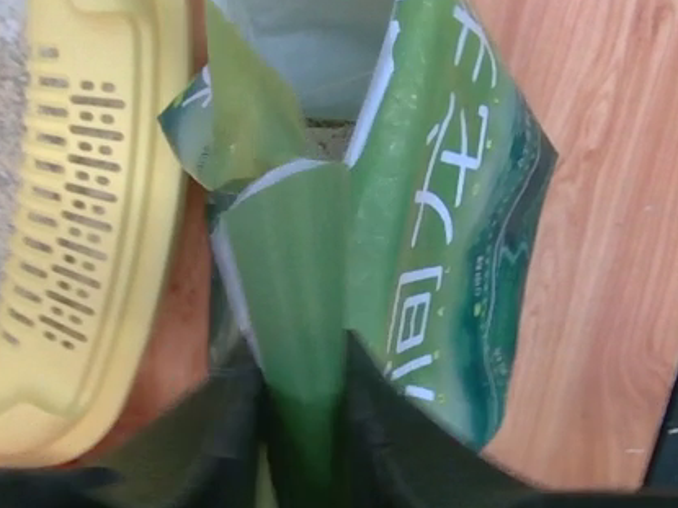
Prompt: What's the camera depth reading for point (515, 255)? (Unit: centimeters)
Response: 29 cm

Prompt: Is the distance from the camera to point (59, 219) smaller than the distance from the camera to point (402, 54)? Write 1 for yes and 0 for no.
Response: 0

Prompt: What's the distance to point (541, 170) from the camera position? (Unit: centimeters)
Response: 28 cm

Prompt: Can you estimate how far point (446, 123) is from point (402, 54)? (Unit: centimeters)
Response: 3 cm

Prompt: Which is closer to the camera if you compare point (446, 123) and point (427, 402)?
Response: point (446, 123)

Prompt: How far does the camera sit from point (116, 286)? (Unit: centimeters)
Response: 31 cm

